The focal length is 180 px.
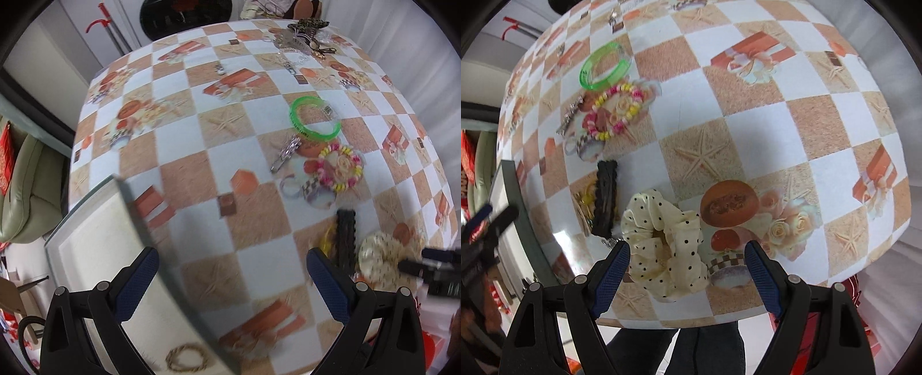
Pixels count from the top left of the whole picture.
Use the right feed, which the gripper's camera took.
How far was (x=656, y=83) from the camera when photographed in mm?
161

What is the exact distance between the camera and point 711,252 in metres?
0.163

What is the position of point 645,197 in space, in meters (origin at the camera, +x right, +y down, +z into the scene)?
(-0.036, 0.001, 0.149)

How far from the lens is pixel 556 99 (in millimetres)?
192

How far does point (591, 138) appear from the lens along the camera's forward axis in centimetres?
18.0

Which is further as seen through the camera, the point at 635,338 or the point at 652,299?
the point at 635,338

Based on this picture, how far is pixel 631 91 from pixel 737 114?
0.114m

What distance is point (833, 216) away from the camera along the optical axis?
13.4cm

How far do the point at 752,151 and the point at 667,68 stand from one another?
5.06 inches

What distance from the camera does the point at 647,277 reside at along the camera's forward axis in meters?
0.133

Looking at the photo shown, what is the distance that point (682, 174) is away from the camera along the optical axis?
0.537ft

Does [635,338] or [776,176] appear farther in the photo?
[635,338]

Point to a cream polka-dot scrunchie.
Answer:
(662, 245)

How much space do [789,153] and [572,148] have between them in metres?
0.248

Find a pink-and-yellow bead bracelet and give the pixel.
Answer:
(616, 112)

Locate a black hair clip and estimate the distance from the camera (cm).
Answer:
[605,199], 17.2 cm

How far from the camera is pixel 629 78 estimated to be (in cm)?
16.6

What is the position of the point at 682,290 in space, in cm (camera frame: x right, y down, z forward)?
(-0.4, 7.4, 12.8)

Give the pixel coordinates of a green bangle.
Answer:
[605,66]

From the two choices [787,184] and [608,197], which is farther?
[608,197]

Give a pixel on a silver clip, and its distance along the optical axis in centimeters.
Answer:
(572, 115), 18.6 centimeters

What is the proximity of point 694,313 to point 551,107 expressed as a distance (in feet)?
1.164
